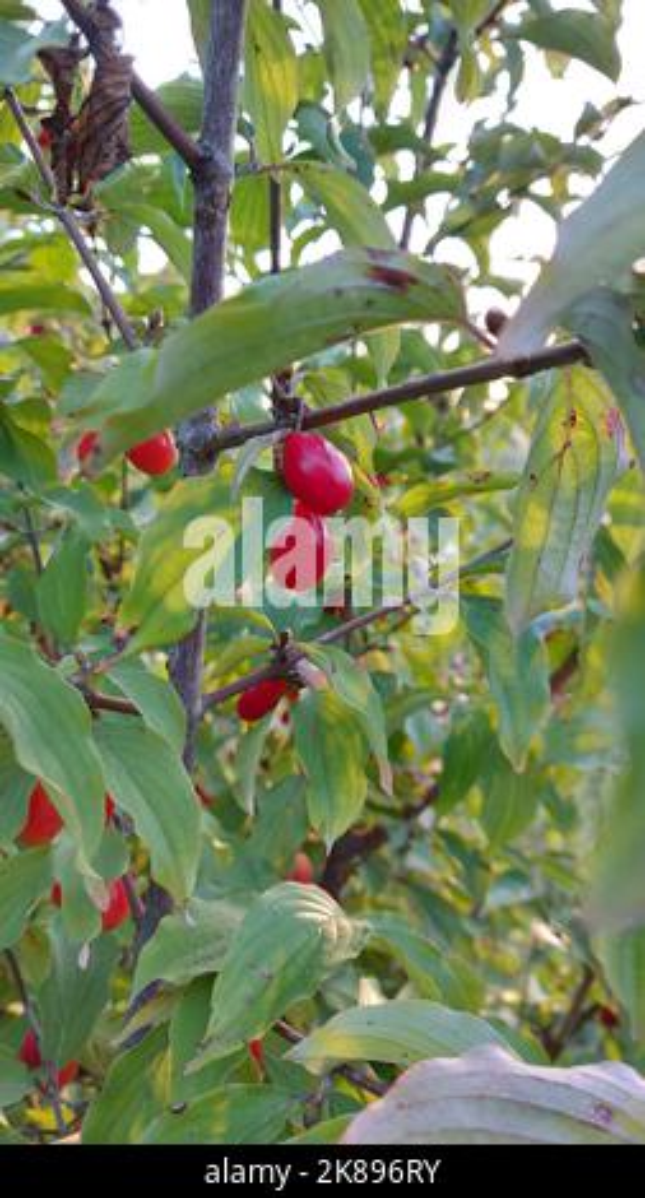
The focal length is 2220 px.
(1) How far does the green leaf at column 266, row 337 lie from the point of view of this shot? In centimeters, please.
Solution: around 38.0 centimetres
(2) How far does the ripe cornelian cherry at column 302, row 551 lie from the point of view of this shot? In centimeters, please.
Solution: around 50.2 centimetres
(3) How far does the thin twig at column 416, row 391 lie from the point of view of this shot? In centimeters, please.
Solution: around 43.6 centimetres
(4) How far does the surface at column 159, row 396 lie from the point of view of this shot? In centimeters, please.
Solution: around 37.9 centimetres
(5) How far does the surface at column 613, row 312 lie from the point of view of this shot? In centimeters, please.
Solution: around 38.0 centimetres
(6) How far does the surface at column 42, row 702 lie from the point of view of this shot? In centimeters, please.
Solution: around 45.2 centimetres
(7) What's the range from the camera to the surface at column 274, row 521? In centimeters, please.
Solution: around 48.8 centimetres
